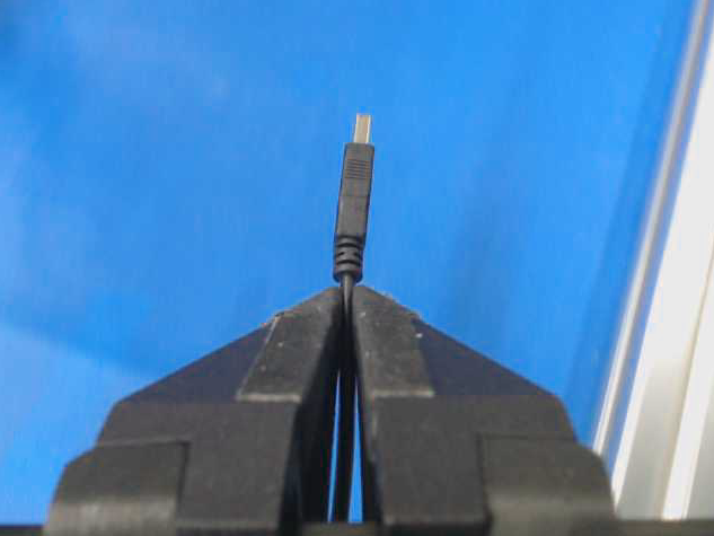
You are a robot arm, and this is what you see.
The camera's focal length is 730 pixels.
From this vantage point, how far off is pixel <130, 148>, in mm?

251 millimeters

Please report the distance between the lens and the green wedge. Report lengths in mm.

The camera can't see the green wedge from here.

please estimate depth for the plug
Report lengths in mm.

166 millimeters

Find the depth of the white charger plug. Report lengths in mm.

I can't spot any white charger plug.

